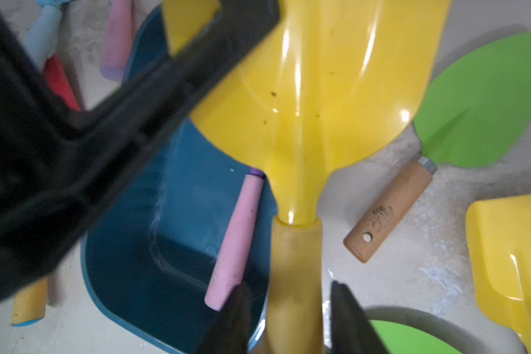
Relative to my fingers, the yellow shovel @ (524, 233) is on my right.
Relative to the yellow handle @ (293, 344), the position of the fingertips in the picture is higher.
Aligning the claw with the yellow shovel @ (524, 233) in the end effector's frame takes 16.3 cm right and 4.1 cm down.
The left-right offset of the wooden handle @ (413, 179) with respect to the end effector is 9.4 cm right.
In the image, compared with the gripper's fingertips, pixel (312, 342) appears lower.
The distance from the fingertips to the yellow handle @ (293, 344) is 1.9 cm.
